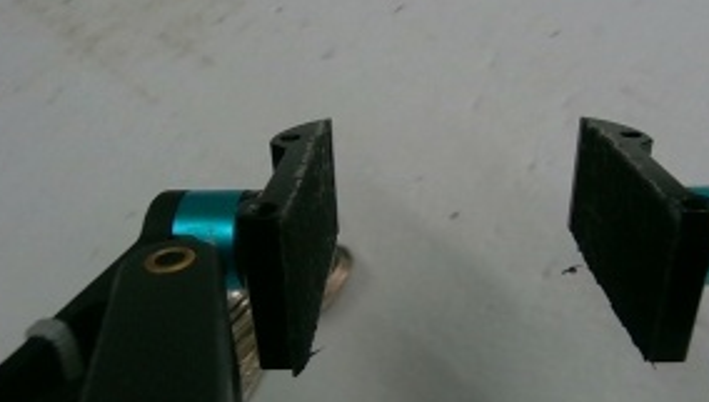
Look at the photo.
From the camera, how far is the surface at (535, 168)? 15.3 cm
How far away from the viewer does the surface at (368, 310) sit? 14.0 cm
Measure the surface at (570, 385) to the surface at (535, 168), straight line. 6.1 cm
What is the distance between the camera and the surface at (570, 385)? 12.3 cm
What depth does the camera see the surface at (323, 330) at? 13.9 cm
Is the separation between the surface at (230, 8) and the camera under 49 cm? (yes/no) yes
